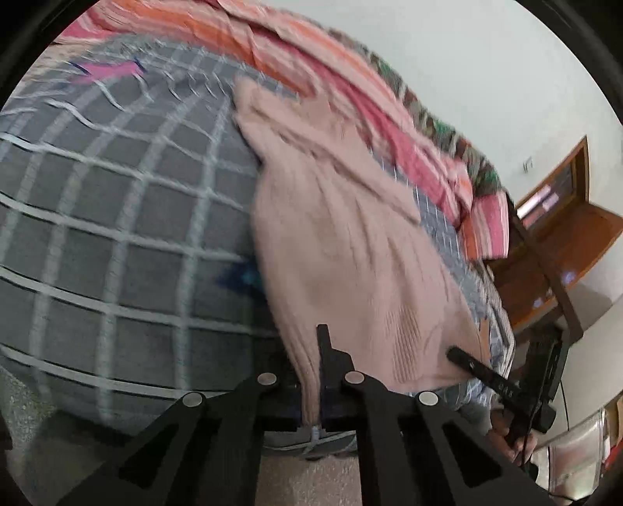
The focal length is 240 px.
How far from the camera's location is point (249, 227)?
14.1cm

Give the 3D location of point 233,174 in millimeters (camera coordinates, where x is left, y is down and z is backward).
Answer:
(52, -68, -153)

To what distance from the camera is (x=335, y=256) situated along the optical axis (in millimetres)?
161

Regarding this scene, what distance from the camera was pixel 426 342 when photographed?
20.2 centimetres

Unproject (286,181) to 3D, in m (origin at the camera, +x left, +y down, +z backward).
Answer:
(0.016, -0.066, -0.167)

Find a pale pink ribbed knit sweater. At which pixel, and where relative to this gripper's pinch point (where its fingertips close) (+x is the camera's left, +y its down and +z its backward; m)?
(351, 241), offset (-0.033, -0.057, -0.051)

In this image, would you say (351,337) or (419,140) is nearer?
(351,337)

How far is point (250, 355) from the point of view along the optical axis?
0.383 ft

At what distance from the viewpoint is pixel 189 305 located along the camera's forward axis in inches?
4.19

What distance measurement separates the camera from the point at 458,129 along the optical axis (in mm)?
660

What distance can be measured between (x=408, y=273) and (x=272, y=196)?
152 mm

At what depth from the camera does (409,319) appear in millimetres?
193

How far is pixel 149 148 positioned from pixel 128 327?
11.0cm

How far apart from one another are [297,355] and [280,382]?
0.74 inches

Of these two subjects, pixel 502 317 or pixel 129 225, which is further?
pixel 502 317

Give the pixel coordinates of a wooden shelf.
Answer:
(561, 241)

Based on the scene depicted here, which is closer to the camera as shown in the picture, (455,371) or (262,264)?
(262,264)

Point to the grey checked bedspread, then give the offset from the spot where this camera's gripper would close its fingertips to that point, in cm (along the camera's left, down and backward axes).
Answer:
[117,234], offset (9.7, -5.4, 3.8)

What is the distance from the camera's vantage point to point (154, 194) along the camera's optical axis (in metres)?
0.109

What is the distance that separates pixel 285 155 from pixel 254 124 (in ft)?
0.224
